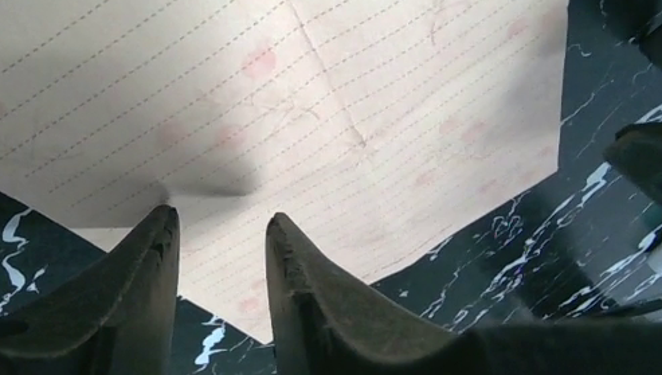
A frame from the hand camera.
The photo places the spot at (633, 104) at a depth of 23.8 centimetres.
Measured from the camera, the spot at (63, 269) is 14.8 centimetres away.
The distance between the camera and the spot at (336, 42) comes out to 13.3 centimetres.
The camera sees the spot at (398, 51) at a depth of 14.6 centimetres.
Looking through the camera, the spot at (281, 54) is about 12.7 centimetres away.
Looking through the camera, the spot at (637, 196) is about 33.0 centimetres away.
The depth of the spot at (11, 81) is 9.9 centimetres.
